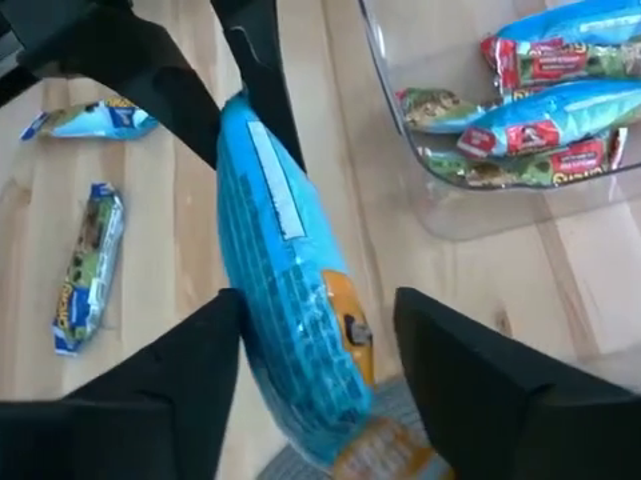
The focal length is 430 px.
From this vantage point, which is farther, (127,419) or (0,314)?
(0,314)

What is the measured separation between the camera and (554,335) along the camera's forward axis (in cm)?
27.0

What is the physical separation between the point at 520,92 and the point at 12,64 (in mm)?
276

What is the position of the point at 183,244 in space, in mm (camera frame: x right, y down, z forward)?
(-105, 4, 325)

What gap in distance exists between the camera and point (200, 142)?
13.8 centimetres

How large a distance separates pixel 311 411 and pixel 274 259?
0.034 metres

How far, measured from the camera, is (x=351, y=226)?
31.0cm

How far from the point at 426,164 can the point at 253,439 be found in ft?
0.682

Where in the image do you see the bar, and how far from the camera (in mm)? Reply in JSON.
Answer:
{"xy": [282, 254], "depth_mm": 99}

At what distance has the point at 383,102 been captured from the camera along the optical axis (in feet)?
1.108

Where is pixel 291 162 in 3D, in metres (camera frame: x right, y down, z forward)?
(-0.008, -0.022, 0.122)

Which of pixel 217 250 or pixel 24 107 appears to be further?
pixel 24 107

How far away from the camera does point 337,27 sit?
14.44 inches

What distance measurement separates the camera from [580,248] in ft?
0.931

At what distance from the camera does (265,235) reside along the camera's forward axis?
10.4 centimetres

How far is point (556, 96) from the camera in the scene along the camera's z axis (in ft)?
0.897

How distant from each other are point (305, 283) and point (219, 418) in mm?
32
